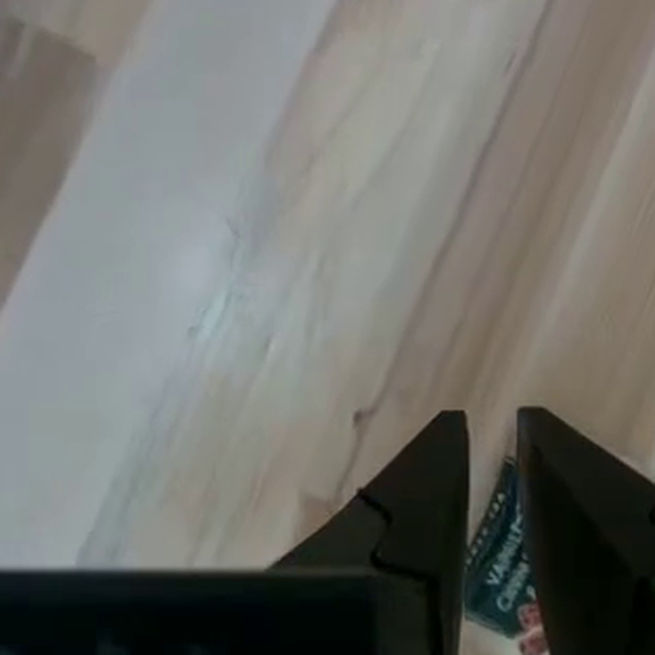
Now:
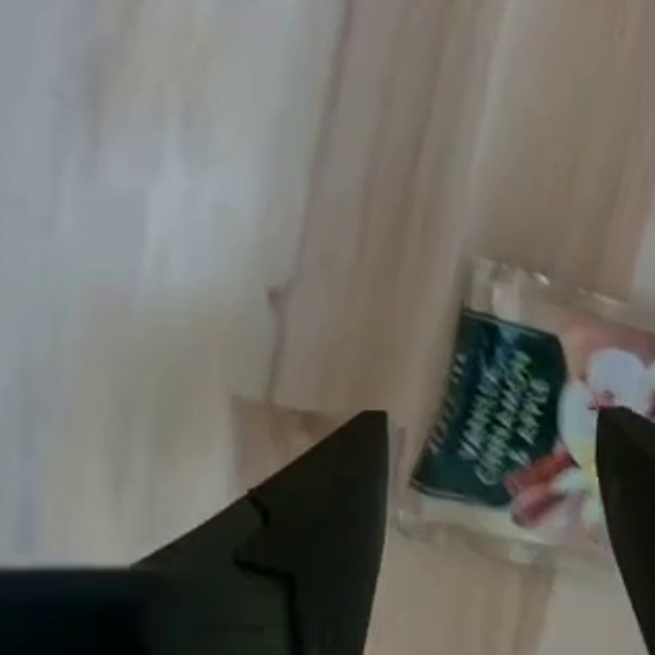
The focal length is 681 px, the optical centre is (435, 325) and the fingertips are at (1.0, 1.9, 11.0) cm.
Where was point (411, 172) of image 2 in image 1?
[486, 337]
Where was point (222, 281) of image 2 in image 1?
[319, 402]
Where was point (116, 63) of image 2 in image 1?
[278, 216]
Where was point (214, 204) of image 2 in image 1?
[325, 340]
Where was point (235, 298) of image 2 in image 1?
[326, 416]
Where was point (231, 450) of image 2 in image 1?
[291, 536]
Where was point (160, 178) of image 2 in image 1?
[289, 309]
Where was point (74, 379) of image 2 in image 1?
[180, 457]
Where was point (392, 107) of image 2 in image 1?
[481, 284]
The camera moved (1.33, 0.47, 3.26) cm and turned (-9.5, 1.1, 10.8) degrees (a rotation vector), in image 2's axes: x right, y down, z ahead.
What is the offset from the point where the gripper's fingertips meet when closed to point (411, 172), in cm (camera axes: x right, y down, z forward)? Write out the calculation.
In image 1: (486, 337)
Lens distortion: small
Corrected for the turn = (486, 337) rotated by (9.5, -1.1, -10.8) degrees = (464, 215)
Shift in x = 464 - 411 = 53 px
Pixels from centre = 464 - 435 = 29 px
Depth = (focal length × move right - pixels from centre × move ahead) / shift = (681 × 1.33 - 29 × 3.26) / 53 = (905.73 - 94.54) / 53 = 811.19 / 53 = 15.3 cm
Right of the camera = (x - centre x) × depth / focal length = (411 - 435) × 15.3 / 681 = -0.5 cm
Down from the camera = (y - centre y) × depth / focal length = (172 - 325) × 15.3 / 681 = -3.4 cm
From the fingertips = (right, down, depth) - fingertips = (-0.5, -3.4, 15.3) - (1.0, 1.9, 11.0) = (-1.5, -5.3, 4.3) cm
Would the fingertips close on that exact spot? no
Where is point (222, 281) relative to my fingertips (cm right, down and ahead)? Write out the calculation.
In image 1: (319, 402)
Lens distortion: small
Corrected for the turn = (319, 402) rotated by (9.5, -1.1, -10.8) degrees = (312, 311)
Shift in x = 312 - 222 = 90 px
Pixels from centre = 312 - 435 = -123 px
Depth = (focal length × move right - pixels from centre × move ahead) / shift = (681 × 1.33 - (-123) × 3.26) / 90 = (905.73 - (-400.98)) / 90 = 1306.71 / 90 = 14.5 cm
Right of the camera = (x - centre x) × depth / focal length = (222 - 435) × 14.5 / 681 = -4.5 cm
Down from the camera = (y - centre y) × depth / focal length = (281 - 325) × 14.5 / 681 = -0.9 cm
From the fingertips = (right, down, depth) - fingertips = (-4.5, -0.9, 14.5) - (1.0, 1.9, 11.0) = (-5.5, -2.8, 3.5) cm
Would the fingertips close on that exact spot? no
